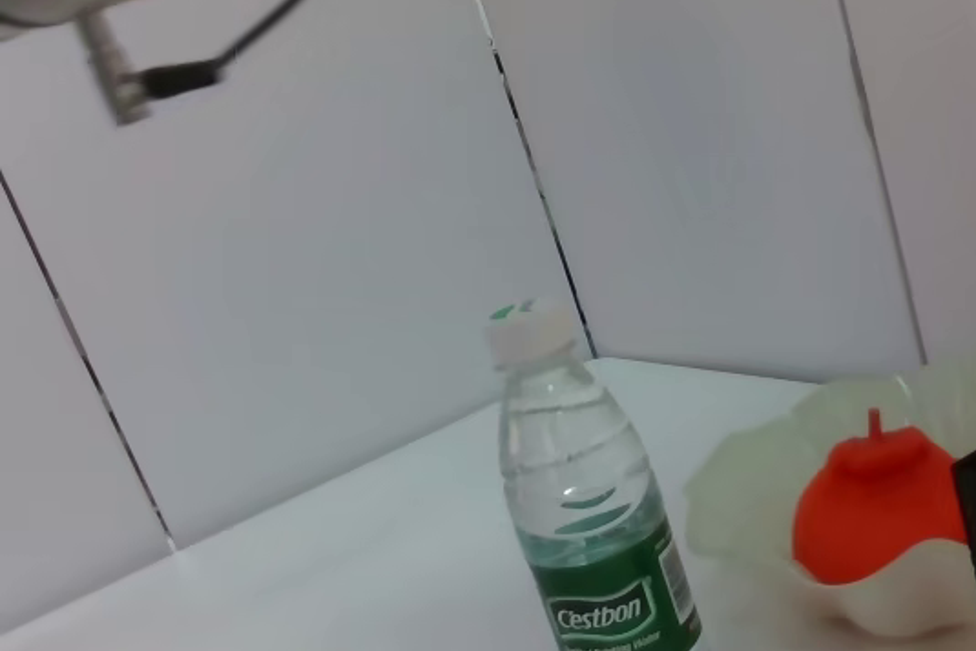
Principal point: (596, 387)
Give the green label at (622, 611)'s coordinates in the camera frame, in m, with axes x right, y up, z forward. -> (0.010, -0.087, 0.427)
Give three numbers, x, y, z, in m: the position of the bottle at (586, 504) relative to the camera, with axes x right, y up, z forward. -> (-0.004, -0.045, 0.422)
